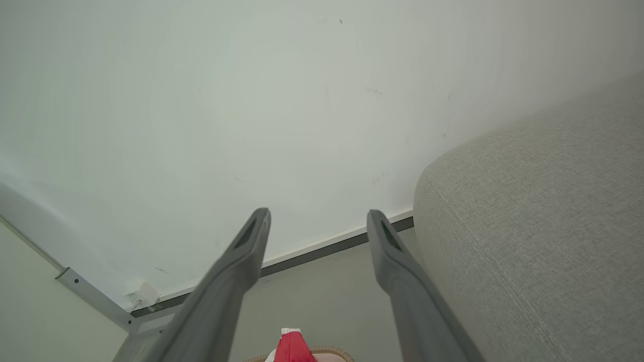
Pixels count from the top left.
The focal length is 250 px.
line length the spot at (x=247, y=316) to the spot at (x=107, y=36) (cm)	83.8
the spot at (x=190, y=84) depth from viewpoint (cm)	58.2
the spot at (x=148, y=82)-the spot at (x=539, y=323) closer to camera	spot at (x=539, y=323)
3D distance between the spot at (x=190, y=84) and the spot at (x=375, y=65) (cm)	43.9
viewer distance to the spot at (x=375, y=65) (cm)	55.7
